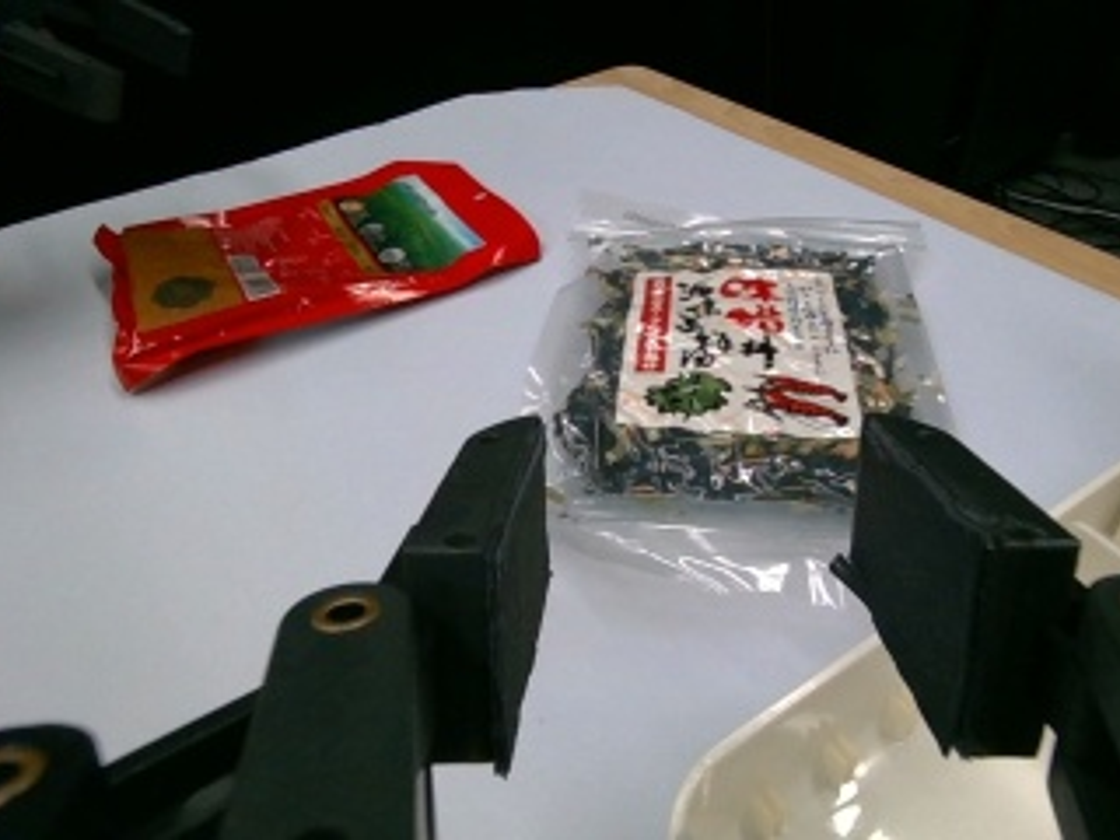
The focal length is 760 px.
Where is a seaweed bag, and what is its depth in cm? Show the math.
Pixel: (246, 271)
Edges: (112, 311), (489, 191)
Size in pixels = √((489 - 112)² + (311 - 191)²) = 396 px
True size ≈ 21.3 cm
Depth = focal length · true size / size in pixels = 760 · 21.3 / 396 = 40.9 cm
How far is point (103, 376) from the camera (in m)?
0.37
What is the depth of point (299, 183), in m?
0.51
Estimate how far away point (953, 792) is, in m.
0.21
